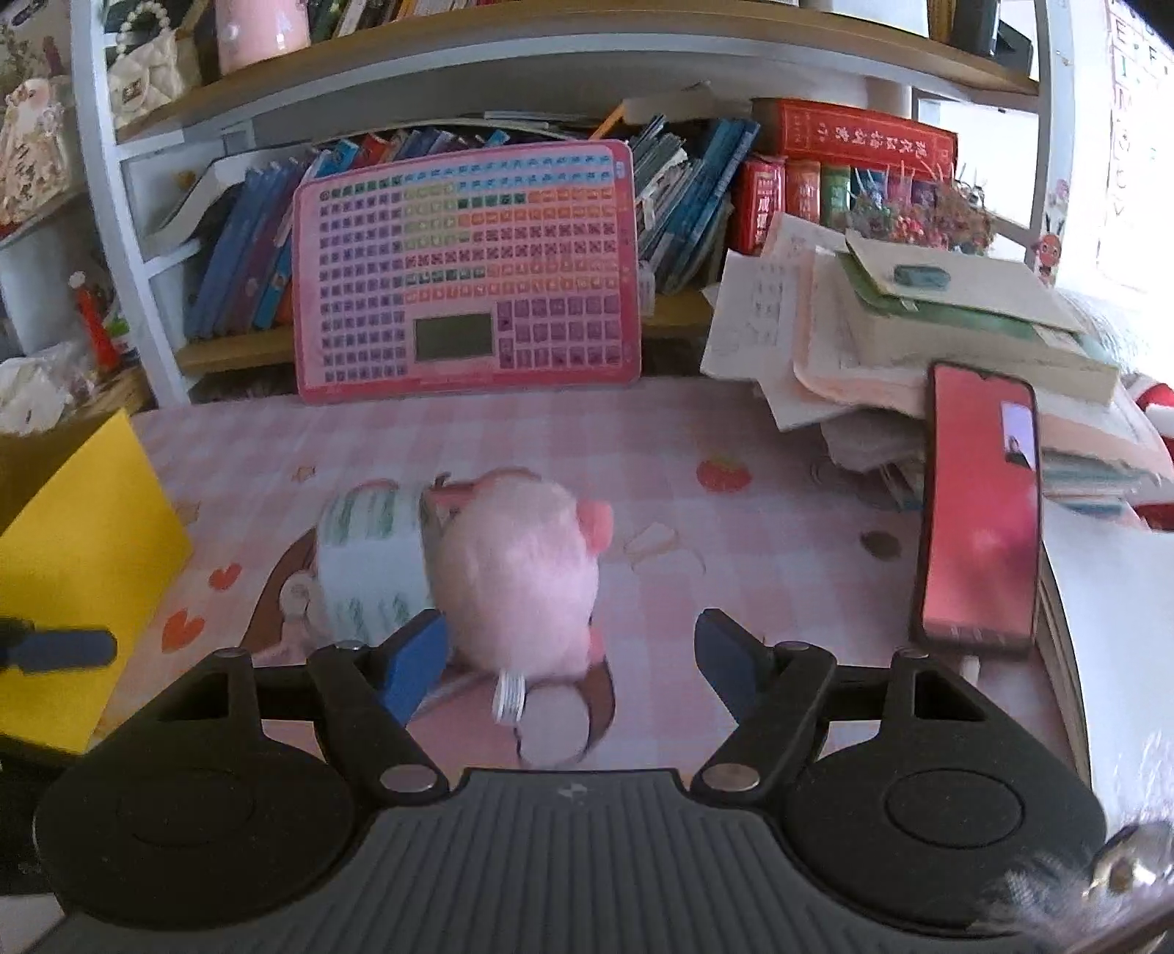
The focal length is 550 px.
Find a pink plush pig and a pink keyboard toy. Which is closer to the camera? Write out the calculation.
Pink plush pig: at (515, 561), depth ≈ 20.4 cm
Pink keyboard toy: at (486, 269), depth ≈ 42.9 cm
Comparison: 20.4 < 42.9
Answer: pink plush pig
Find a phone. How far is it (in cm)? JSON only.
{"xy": [980, 525], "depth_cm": 22.2}
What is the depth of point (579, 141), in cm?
39.6
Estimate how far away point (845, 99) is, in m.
0.506
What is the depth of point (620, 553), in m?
0.303
